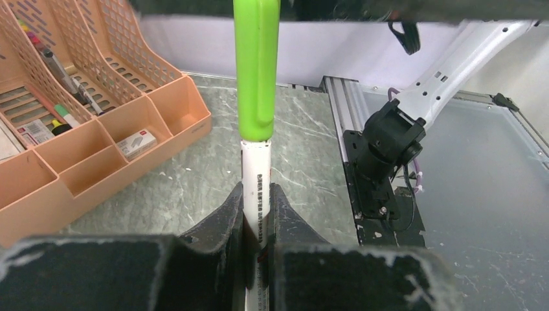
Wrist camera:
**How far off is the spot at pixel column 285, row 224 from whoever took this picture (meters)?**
0.089 m

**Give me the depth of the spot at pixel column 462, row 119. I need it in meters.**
0.705 m

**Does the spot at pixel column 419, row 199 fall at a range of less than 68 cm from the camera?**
yep

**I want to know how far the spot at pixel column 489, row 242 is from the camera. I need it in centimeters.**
47.8 cm

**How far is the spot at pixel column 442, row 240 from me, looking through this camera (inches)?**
18.2 in

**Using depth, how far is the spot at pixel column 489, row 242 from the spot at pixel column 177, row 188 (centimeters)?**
53.5 cm

